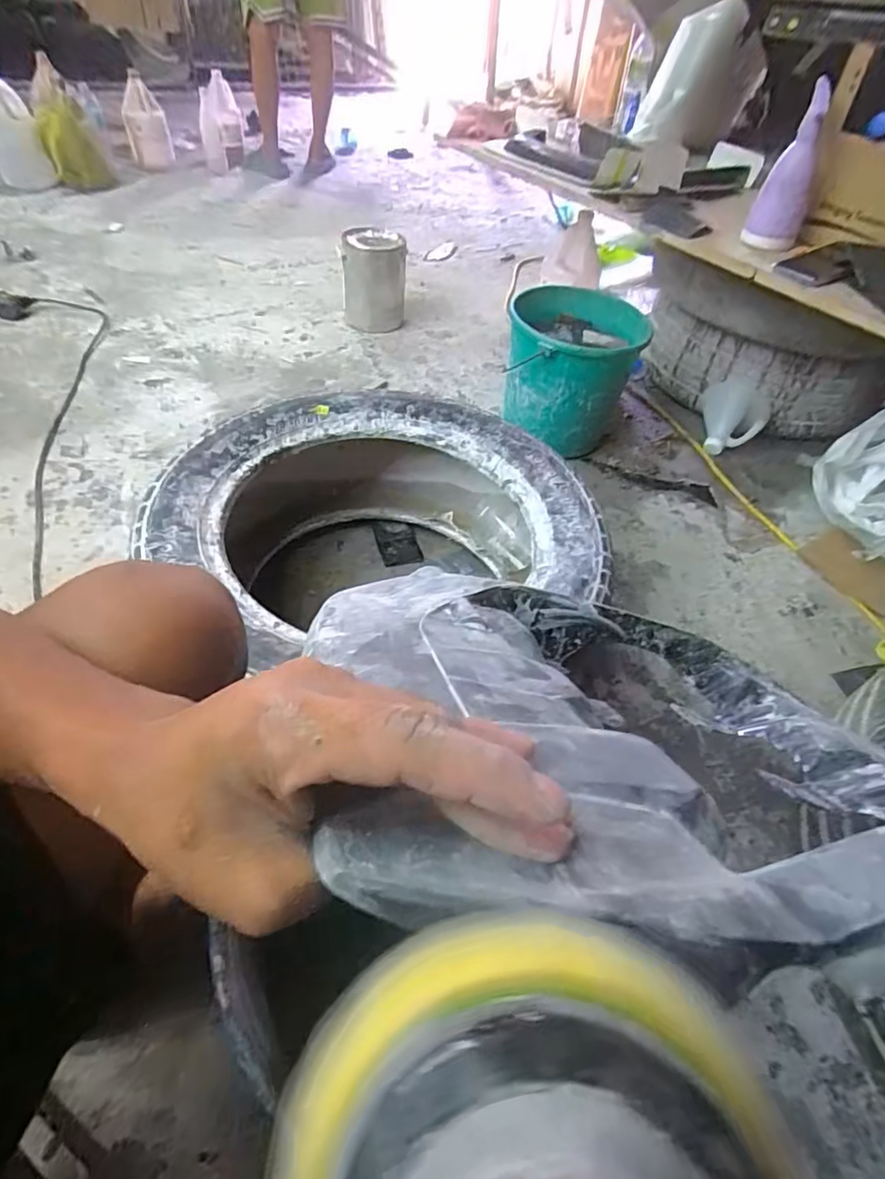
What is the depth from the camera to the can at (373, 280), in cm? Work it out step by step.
Opposite edges: (372, 226), (372, 334)
Physical size parallel to the image plane: about 28.1 cm
Apparent size = 334 - 226 = 108 px
Focal length: about 570 px
Distance = focal length * physical size / apparent size = 570 * 28.1 / 108 = 148.3 cm
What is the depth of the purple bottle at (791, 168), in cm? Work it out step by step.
Opposite edges: (828, 78), (751, 248)
Physical size parallel to the image plane: about 29.9 cm
Apparent size = sqrt((828 - 751)^2 + (248 - 78)^2) = 187 px
Distance = focal length * physical size / apparent size = 570 * 29.9 / 187 = 91.1 cm
